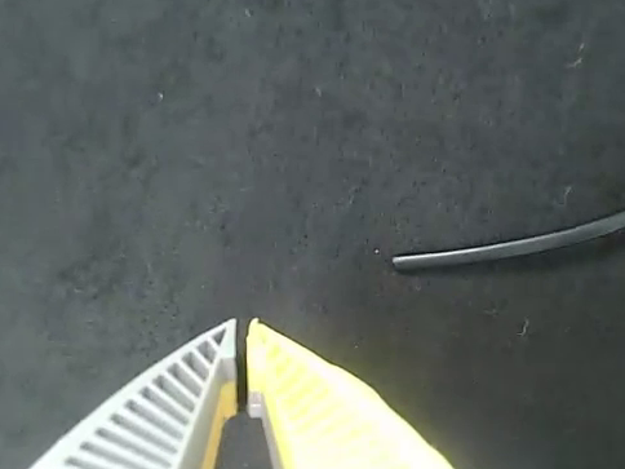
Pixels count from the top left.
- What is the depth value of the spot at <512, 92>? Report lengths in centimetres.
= 17
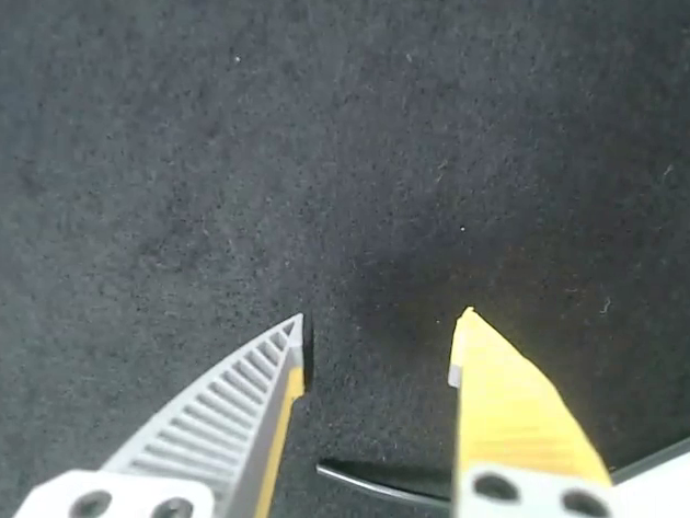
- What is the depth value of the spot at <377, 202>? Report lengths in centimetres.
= 14
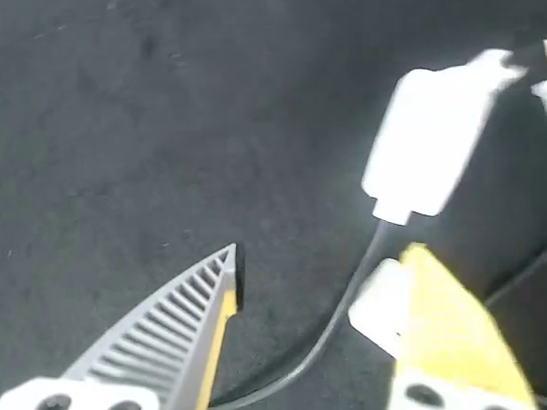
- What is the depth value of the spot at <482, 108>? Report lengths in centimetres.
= 15
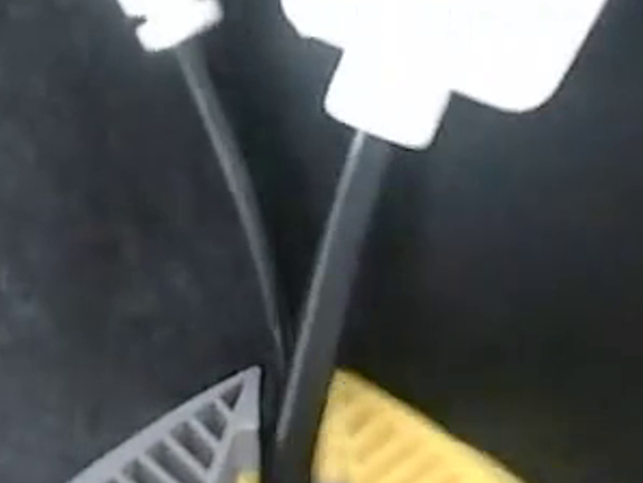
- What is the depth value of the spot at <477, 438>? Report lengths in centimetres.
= 14
